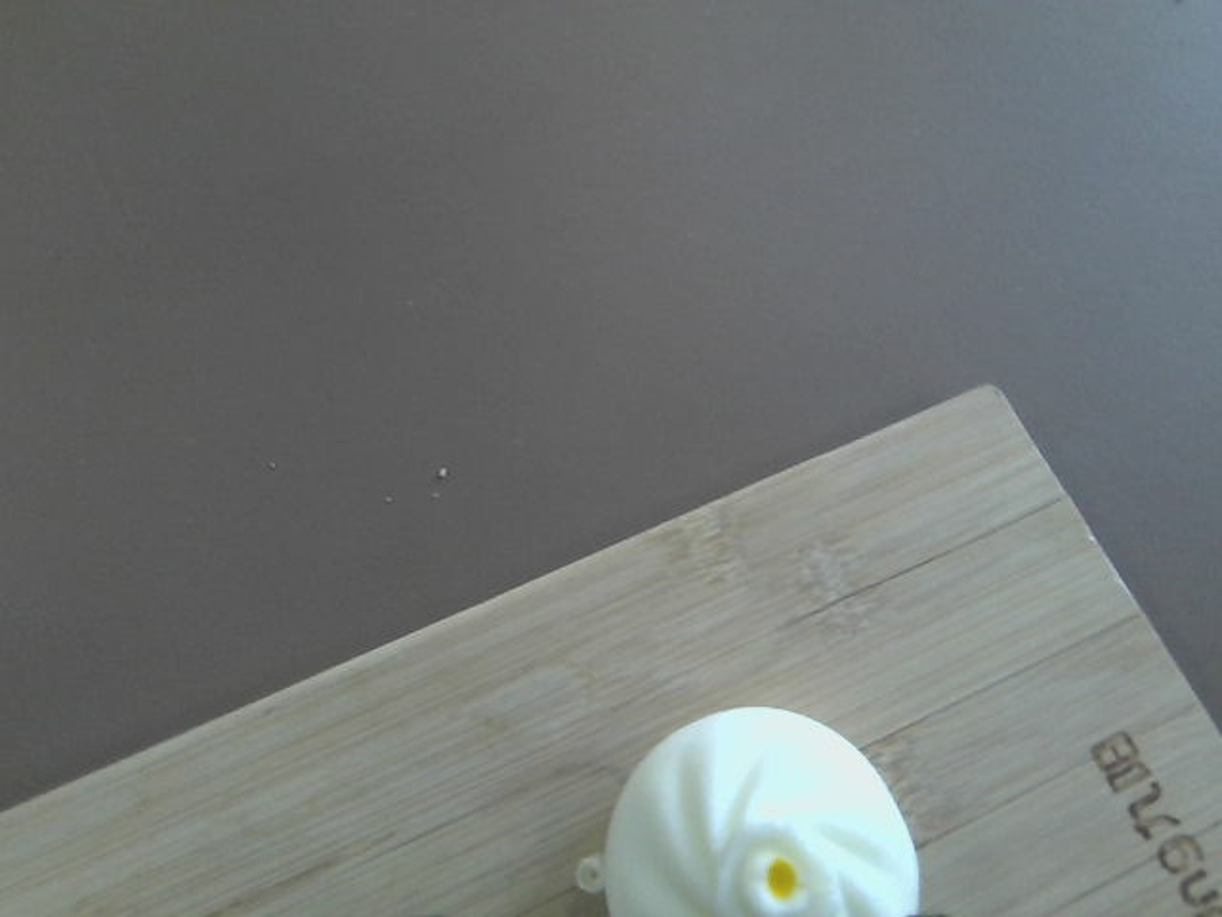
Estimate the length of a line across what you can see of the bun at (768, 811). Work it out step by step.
Actual size ≈ 5.5 cm
Edges: (613, 811), (900, 811)
Size in the image = 900 − 613 = 287 px
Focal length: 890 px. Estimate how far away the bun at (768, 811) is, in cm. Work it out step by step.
Distance from the camera = focal length × actual size / size in the image = 890 × 5.5 / 287 = 17.1 cm
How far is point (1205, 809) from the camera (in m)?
0.19
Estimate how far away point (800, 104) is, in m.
0.27
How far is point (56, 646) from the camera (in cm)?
21.8
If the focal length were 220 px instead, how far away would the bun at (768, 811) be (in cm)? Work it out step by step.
Distance from the camera = focal length × actual size / size in the image = 220 × 5.5 / 287 = 4.2 cm
